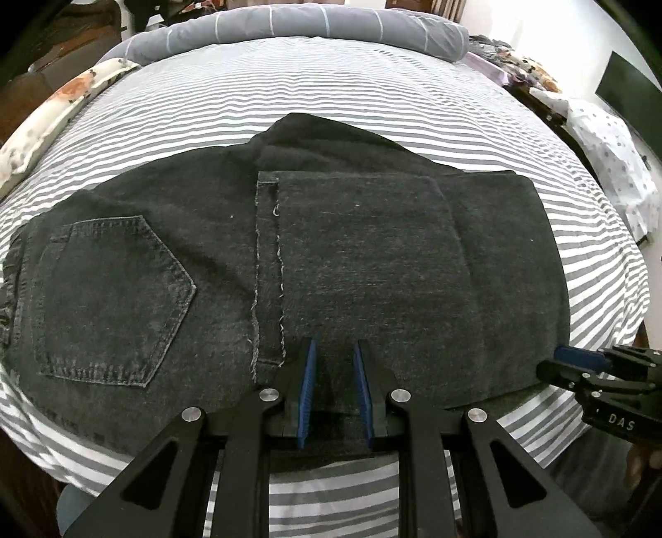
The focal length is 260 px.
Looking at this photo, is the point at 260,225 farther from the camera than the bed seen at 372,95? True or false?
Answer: false
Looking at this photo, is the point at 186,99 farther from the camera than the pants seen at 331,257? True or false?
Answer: true
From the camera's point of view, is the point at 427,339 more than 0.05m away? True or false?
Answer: true
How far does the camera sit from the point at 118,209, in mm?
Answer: It's roughly 126mm from the lens.
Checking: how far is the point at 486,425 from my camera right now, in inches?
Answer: About 2.3in.
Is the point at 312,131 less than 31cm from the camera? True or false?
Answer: true
